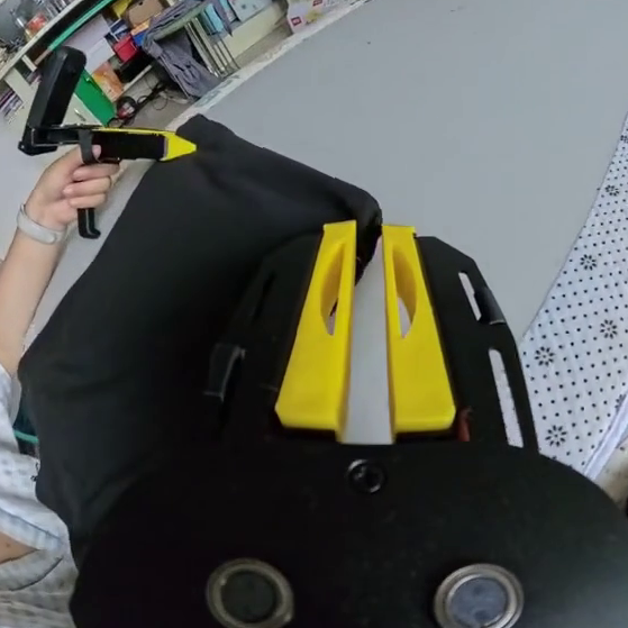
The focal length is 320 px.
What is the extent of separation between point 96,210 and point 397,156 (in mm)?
476

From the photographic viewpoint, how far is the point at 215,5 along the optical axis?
1.139 meters

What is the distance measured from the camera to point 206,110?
45.9cm

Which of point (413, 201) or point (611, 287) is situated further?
point (413, 201)

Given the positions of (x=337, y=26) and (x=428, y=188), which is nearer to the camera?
(x=428, y=188)

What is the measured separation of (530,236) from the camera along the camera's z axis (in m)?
0.182

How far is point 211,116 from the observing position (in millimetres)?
434

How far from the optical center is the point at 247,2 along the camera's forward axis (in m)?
1.566

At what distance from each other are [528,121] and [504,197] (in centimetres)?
9.8

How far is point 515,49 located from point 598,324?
1.136 feet

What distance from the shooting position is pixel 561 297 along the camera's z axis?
6.44 inches

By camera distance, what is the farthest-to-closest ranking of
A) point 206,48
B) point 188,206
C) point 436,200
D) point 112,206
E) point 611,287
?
point 206,48 → point 112,206 → point 188,206 → point 436,200 → point 611,287

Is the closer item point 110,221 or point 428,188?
point 428,188

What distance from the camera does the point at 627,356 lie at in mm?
134

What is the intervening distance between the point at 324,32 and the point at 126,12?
2043 millimetres

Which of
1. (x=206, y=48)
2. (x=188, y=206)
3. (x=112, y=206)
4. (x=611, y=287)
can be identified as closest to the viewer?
(x=611, y=287)

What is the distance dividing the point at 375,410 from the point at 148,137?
1.309 feet

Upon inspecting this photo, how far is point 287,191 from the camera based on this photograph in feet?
0.890

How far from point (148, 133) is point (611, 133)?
519 mm

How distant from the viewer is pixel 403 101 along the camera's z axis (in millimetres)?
275

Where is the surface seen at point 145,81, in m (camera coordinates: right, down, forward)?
(-1.458, -1.710, 1.925)

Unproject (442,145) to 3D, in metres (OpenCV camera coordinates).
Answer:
(0.112, -0.147, 0.237)

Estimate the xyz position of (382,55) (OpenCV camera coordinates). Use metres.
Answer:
(0.082, -0.344, 0.325)
